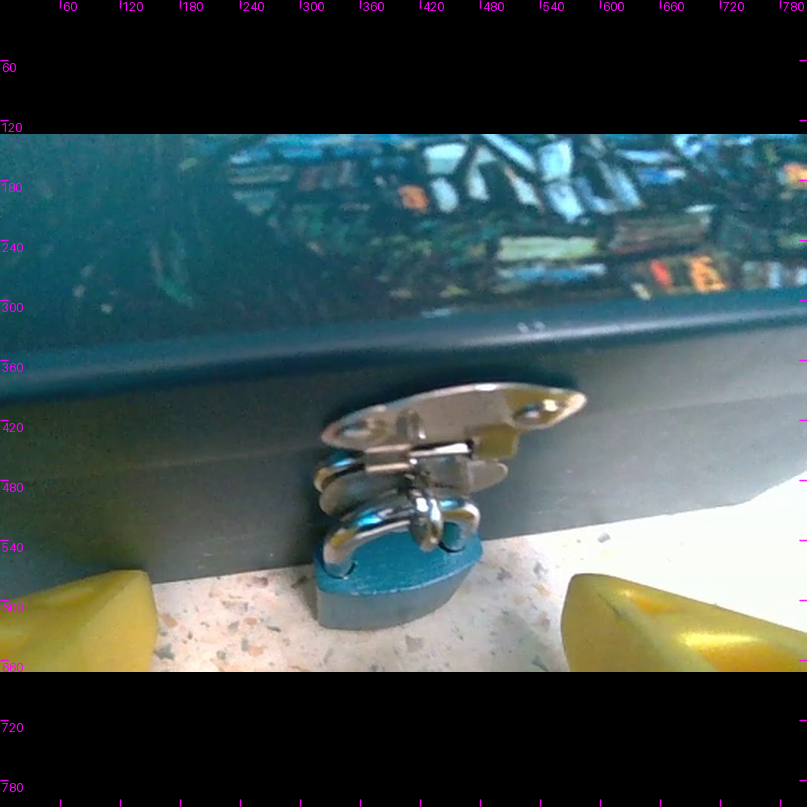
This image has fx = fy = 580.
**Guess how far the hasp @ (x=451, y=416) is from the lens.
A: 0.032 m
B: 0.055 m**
B: 0.055 m

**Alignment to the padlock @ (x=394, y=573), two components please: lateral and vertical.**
0.005 m to the right, 0.012 m up

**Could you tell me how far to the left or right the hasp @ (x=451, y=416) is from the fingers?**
0.009 m to the right

